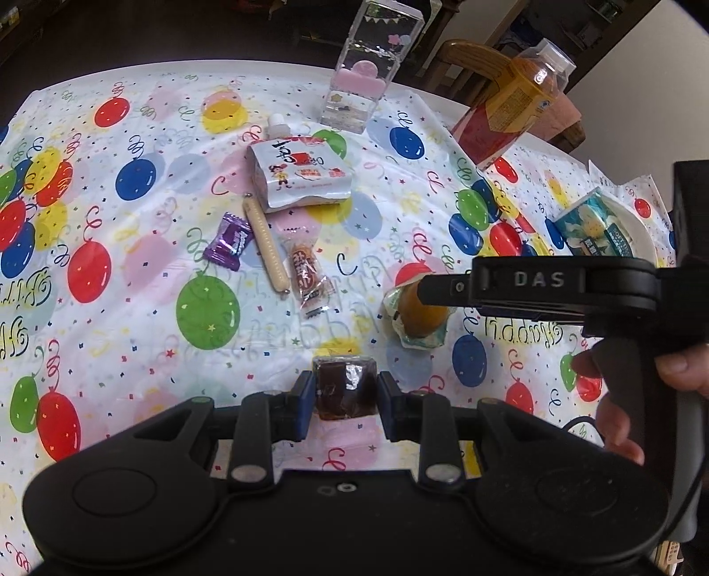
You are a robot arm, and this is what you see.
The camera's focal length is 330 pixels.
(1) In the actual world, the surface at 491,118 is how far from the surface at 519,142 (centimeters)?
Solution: 19.2 cm.
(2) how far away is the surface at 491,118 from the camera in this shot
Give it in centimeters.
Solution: 29.2 cm.
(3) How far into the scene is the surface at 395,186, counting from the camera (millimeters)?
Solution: 300 mm.
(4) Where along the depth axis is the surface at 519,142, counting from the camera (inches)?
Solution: 17.0 in.
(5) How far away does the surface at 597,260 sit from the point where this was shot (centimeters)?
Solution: 10.0 cm.
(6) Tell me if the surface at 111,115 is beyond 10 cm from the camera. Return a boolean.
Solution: True
